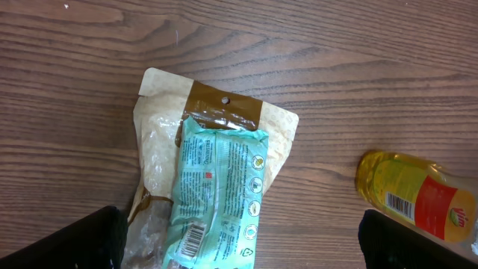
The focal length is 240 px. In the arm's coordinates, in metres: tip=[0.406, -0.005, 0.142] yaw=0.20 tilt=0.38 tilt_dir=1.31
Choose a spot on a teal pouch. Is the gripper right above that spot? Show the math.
Teal pouch: at (222, 154)
Spot straight below the gripper: (215, 160)
Gap right in the image ≈ 0.006 m
Gap up in the image ≈ 0.005 m
Image right, in the arm's axes = (cos(yaw), sin(yaw)) = (cos(0.20), sin(0.20)) = (0.980, 0.199)
Image up, in the arm's axes = (-sin(yaw), cos(yaw)) = (-0.199, 0.980)
Move = gap right × image right + gap up × image up = 0.006 × (0.980, 0.199) + 0.005 × (-0.199, 0.980) = (0.005, 0.006) m
Goal = tip + move = (0.406, -0.005) + (0.005, 0.006) = (0.411, 0.001) m
Length of the move = √(0.005² + 0.006²) = 0.008 m
Lined up (within 0.02 m)? 0.008 < 0.02, so yes
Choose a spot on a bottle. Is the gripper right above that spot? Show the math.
Bottle: at (426, 197)
Spot straight below the gripper: (215, 160)
Gap right in the image ≈ 0.170 m
Gap up in the image ≈ -0.027 m
Image right, in the arm's axes = (cos(yaw), sin(yaw)) = (cos(0.20), sin(0.20)) = (0.980, 0.199)
Image up, in the arm's axes = (-sin(yaw), cos(yaw)) = (-0.199, 0.980)
Move = gap right × image right + gap up × image up = 0.170 × (0.980, 0.199) + (-0.027) × (-0.199, 0.980) = (0.172, 0.007) m
Goal = tip + move = (0.406, -0.005) + (0.172, 0.007) = (0.578, 0.002) m
Length of the move = √(0.172² + 0.007²) = 0.172 m
Lined up (within 0.02 m)? 0.172 ≥ 0.02, so no
